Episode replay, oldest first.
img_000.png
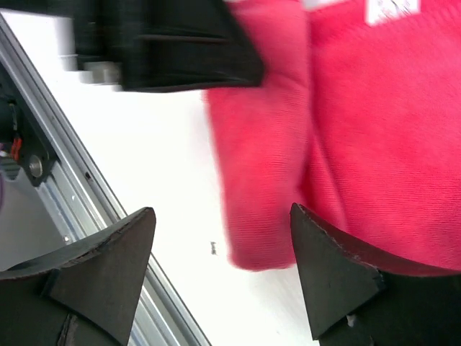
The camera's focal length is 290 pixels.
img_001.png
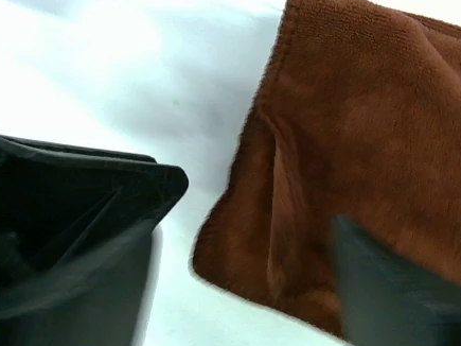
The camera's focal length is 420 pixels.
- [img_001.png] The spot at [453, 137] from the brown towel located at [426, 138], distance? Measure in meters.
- Just about 0.010 metres.
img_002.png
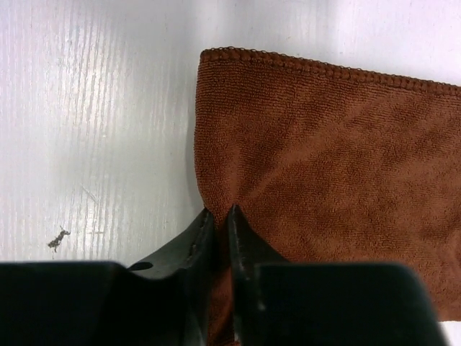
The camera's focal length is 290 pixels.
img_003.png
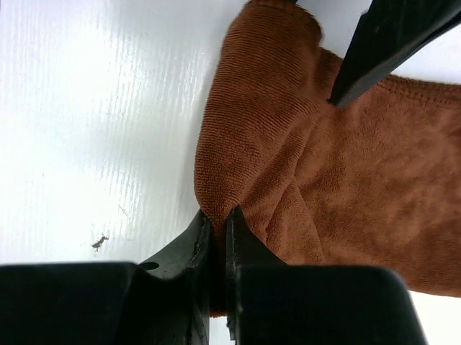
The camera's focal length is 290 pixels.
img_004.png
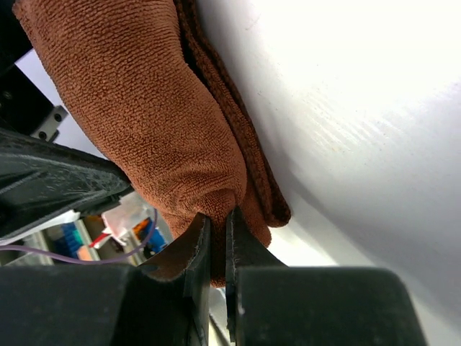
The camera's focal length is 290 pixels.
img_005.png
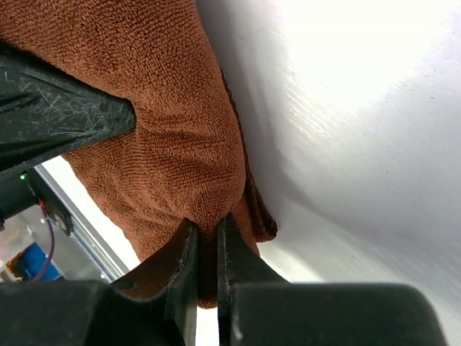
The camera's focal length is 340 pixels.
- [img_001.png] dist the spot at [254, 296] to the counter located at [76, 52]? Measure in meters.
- Straight line: 0.183 metres.
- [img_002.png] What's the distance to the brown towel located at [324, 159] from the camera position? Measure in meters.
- The brown towel located at [324, 159] sits about 0.157 metres away.
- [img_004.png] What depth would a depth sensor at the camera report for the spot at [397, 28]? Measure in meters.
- Depth: 0.065 metres.
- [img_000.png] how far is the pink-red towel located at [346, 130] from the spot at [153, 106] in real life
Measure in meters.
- Roughly 0.173 metres in a straight line.
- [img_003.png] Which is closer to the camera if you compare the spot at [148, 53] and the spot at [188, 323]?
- I'd say the spot at [188, 323].
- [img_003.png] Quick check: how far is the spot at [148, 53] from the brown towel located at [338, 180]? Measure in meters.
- It's about 0.155 metres.
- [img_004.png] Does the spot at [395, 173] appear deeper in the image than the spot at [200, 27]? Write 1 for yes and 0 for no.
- 0
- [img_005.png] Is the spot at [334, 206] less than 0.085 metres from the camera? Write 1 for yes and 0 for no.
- 0
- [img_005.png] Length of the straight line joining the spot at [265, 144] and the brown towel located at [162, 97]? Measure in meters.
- They're about 0.045 metres apart.
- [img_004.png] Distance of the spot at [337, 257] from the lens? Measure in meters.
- It's 0.136 metres away.
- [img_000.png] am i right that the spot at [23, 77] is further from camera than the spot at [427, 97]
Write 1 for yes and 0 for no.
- 1
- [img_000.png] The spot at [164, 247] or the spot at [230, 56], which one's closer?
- The spot at [230, 56].
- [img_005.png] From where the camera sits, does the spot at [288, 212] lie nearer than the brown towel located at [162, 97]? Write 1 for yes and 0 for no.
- 0
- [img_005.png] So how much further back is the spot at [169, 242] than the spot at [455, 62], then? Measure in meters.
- By about 0.024 metres.
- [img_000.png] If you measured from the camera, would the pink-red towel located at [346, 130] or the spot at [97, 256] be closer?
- It's the spot at [97, 256].
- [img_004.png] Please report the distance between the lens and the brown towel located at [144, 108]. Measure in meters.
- About 0.113 metres.
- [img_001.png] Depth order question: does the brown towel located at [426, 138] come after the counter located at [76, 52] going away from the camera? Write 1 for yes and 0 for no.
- 0
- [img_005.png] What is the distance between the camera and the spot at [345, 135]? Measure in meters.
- Close to 0.110 metres.
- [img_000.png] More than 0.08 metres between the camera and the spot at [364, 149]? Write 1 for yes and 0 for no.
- 1
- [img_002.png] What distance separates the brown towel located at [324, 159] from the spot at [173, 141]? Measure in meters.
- The distance is about 0.084 metres.
